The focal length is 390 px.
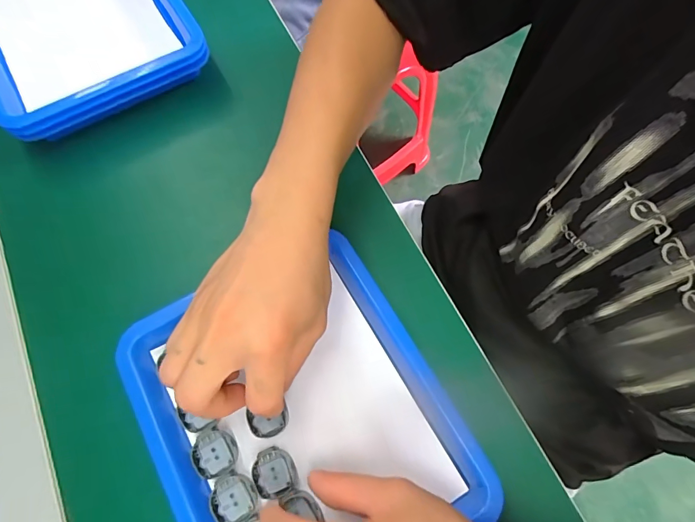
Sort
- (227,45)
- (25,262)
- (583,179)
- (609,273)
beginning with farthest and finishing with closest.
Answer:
(227,45) > (25,262) > (609,273) > (583,179)

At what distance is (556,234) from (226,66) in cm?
32.4

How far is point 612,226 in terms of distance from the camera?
0.797 feet

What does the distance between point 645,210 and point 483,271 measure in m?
0.174

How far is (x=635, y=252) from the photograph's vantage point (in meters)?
0.242

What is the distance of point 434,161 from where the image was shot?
119.0cm

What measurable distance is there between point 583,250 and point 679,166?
0.246ft

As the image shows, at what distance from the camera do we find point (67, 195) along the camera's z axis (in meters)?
0.325

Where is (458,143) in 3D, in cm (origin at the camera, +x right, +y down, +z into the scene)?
(34.0, -36.0, 121.3)

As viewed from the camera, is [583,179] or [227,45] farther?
[227,45]

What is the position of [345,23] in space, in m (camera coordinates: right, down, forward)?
(-0.001, -0.174, 0.289)

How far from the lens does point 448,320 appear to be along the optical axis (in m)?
0.377

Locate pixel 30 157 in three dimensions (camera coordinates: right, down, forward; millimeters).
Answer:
(-267, -88, 333)

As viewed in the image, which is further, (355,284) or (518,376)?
(518,376)

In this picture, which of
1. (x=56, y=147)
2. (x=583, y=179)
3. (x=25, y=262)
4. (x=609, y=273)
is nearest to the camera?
(x=583, y=179)

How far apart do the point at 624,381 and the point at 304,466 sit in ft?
0.720

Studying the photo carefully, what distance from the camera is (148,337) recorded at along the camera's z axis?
0.876ft

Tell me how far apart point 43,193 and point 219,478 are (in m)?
0.266

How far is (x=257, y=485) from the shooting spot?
24.9cm

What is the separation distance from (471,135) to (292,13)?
0.799 meters

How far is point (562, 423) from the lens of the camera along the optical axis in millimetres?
356

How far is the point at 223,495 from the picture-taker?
0.244 m

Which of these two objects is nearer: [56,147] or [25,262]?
[25,262]
